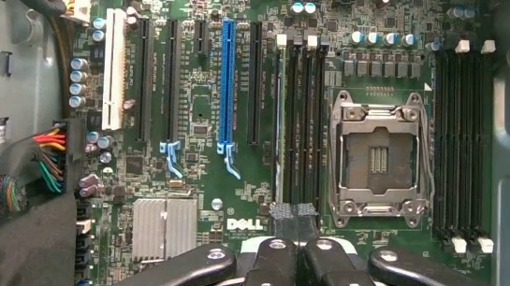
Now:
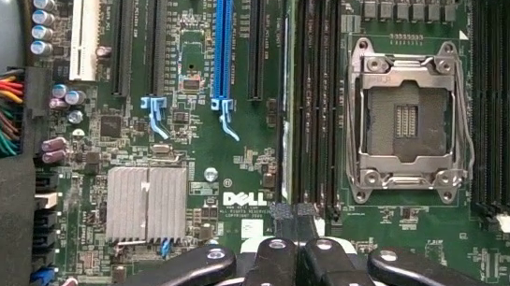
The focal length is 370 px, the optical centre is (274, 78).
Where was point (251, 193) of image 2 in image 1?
[250, 220]
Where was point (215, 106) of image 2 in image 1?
[220, 150]
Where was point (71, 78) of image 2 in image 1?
[103, 128]
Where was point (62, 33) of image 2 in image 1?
[93, 88]
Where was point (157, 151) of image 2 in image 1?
[173, 186]
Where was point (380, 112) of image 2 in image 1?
[357, 153]
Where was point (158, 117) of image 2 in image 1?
[174, 159]
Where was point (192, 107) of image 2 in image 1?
[201, 149]
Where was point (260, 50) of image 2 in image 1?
[257, 102]
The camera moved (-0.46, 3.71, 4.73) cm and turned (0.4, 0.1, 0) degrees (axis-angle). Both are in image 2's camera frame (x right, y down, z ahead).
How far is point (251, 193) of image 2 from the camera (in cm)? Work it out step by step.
In image 1: (250, 220)
Lens distortion: small
Corrected for the turn = (250, 220) rotated by (-0.4, -0.1, 0) degrees = (249, 223)
Parallax in y = 223 - 193 = 30 px
Pixels from centre = 223 - 78 = 145 px
Depth = (focal length * move down - pixels from centre * move ahead) / parallax = (370 * 3.71 - 145 * 4.73) / 30 = (1372.7 - 685.85) / 30 = 686.85 / 30 = 22.9 cm
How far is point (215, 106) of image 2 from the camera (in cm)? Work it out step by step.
In image 1: (220, 150)
Lens distortion: small
Corrected for the turn = (220, 150) rotated by (-0.4, -0.1, 0) degrees = (219, 153)
Parallax in y = 153 - 106 = 47 px
Pixels from centre = 153 - 78 = 75 px
Depth = (focal length * move down - pixels from centre * move ahead) / parallax = (370 * 3.71 - 75 * 4.73) / 47 = (1372.7 - 354.75) / 47 = 1017.95 / 47 = 21.7 cm
